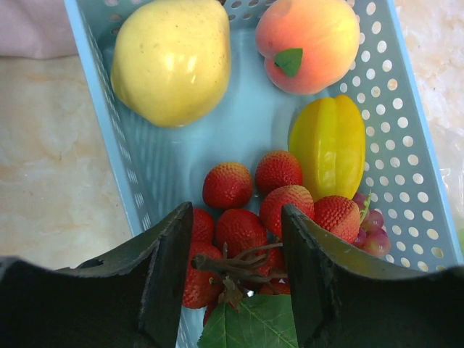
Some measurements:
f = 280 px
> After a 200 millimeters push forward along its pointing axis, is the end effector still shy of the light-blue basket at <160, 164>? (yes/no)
No
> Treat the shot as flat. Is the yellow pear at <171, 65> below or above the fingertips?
Above
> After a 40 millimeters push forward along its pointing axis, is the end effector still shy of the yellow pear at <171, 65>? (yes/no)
Yes
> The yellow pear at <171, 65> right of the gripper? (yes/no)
No
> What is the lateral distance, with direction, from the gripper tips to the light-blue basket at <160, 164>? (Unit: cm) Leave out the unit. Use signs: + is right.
-6.1
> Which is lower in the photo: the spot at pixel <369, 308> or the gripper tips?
The spot at pixel <369, 308>
